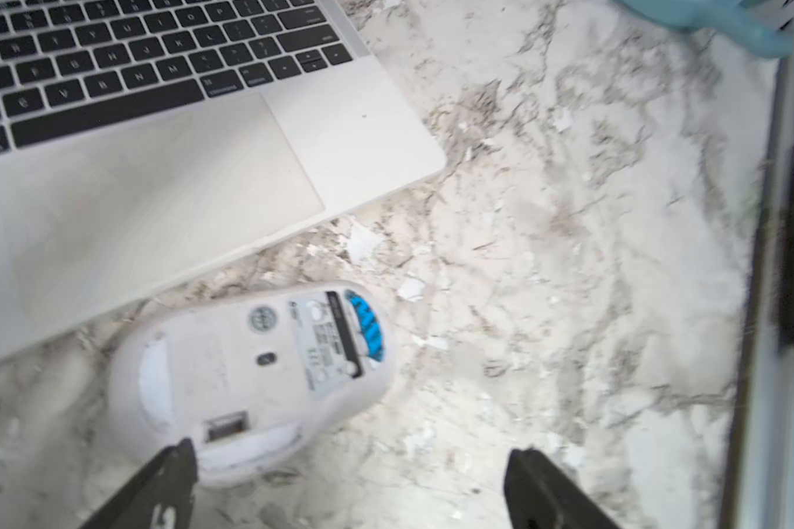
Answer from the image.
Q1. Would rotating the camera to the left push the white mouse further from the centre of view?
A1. No

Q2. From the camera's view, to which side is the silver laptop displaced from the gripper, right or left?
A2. Left

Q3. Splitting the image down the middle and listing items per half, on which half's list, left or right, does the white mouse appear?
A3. Left

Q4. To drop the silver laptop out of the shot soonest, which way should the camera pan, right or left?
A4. Right

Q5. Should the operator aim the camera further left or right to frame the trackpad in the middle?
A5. Left

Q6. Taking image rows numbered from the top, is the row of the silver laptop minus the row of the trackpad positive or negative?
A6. Negative

